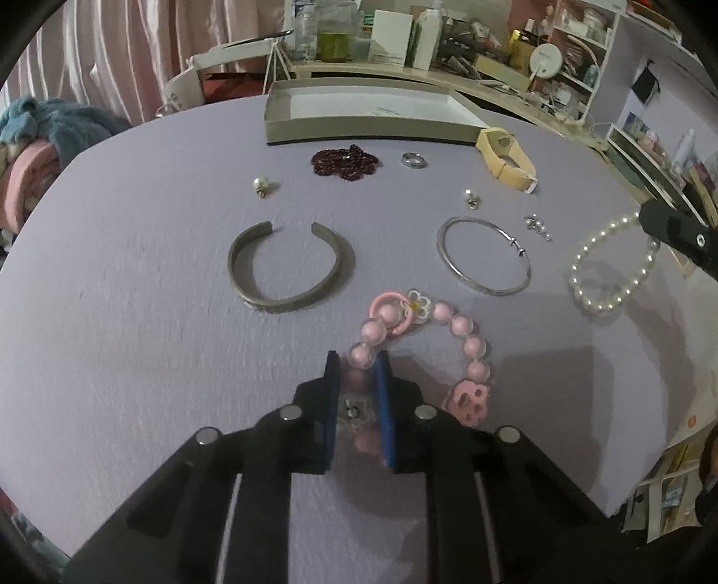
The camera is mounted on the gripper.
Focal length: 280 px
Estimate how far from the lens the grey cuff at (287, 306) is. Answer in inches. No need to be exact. about 6in
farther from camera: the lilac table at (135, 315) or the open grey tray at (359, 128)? the open grey tray
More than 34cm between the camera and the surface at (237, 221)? no
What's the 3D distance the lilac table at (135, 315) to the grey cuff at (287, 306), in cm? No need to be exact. about 10cm
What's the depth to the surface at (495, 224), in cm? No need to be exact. about 20cm
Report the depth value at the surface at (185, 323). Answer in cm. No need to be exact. about 13cm
